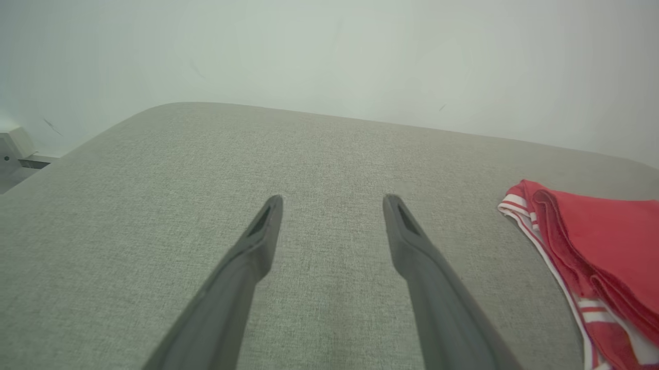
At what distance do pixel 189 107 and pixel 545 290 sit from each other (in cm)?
54.0

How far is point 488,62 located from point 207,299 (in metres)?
0.698

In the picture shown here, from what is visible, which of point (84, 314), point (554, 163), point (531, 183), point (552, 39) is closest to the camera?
point (84, 314)

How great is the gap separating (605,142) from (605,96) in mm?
142

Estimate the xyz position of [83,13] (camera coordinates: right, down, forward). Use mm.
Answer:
(-536, -400, 501)

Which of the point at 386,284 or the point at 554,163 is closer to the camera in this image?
the point at 386,284

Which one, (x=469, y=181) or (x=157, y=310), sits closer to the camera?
(x=157, y=310)

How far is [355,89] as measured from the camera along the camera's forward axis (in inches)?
23.16

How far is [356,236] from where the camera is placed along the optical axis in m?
0.213

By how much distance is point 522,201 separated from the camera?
249 millimetres

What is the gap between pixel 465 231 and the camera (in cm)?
23.1

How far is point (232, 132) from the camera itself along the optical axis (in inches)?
13.43

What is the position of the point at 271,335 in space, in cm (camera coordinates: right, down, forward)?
(-3.6, 8.8, 15.6)

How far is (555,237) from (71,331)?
37.2 cm

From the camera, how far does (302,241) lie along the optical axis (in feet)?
0.673

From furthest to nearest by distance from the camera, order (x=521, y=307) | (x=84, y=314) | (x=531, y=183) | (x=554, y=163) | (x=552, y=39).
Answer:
(x=552, y=39), (x=554, y=163), (x=531, y=183), (x=521, y=307), (x=84, y=314)

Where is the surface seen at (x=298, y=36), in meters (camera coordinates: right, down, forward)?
(-0.065, -0.343, 0.526)

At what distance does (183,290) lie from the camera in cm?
17.0

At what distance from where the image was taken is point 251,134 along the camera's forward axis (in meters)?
0.339

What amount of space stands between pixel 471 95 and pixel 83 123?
1.017m

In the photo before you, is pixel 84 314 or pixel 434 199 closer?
pixel 84 314

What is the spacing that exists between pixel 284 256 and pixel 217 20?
561mm

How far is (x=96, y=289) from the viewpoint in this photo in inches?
6.48
